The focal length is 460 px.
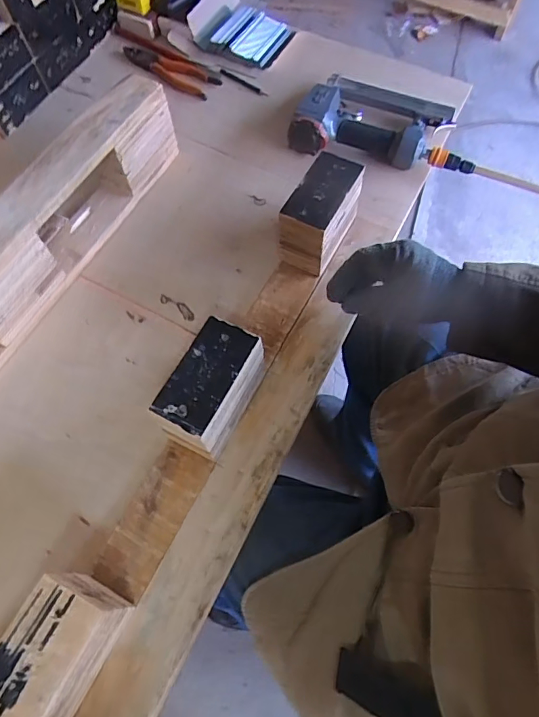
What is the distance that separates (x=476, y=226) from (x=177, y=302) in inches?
40.46

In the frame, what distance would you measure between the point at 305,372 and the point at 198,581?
24.4 centimetres

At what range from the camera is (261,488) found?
49.1 cm

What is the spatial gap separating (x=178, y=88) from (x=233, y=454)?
0.607 meters

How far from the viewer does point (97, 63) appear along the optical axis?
767 millimetres

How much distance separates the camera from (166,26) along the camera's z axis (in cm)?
77.7

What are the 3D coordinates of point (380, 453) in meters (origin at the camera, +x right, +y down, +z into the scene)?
(0.130, 0.110, 0.541)

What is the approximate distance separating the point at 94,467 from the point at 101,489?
0.090 feet

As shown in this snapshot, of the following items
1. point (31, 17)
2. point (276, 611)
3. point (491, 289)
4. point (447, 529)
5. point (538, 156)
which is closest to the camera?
point (447, 529)

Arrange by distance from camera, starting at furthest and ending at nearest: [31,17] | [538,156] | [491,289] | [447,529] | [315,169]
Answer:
[538,156] → [31,17] → [315,169] → [491,289] → [447,529]

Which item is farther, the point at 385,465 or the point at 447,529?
the point at 385,465

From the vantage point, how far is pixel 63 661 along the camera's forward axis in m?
0.352

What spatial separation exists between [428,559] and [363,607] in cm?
9.0

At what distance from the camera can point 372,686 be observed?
1.275 ft

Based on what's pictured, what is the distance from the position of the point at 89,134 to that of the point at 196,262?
0.197 metres

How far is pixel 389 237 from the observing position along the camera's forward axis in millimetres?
627

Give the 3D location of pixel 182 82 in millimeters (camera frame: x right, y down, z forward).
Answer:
(-142, -451, 748)

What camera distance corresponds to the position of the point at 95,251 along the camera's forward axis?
624 millimetres

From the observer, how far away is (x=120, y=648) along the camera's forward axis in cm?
43.3

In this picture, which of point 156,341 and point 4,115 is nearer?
point 156,341

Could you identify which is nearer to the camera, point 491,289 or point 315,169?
point 491,289

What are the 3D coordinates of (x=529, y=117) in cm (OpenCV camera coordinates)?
(81.9, -76.0, 142.4)

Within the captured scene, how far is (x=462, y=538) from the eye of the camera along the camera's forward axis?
0.283m
